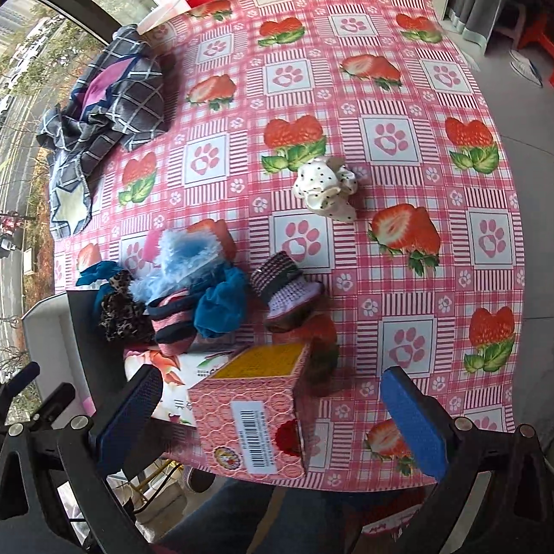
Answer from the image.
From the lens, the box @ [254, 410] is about sixteen centimetres away.
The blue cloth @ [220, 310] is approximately five centimetres in width.
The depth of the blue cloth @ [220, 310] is twenty-six centimetres.
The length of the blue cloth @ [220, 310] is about eight centimetres.
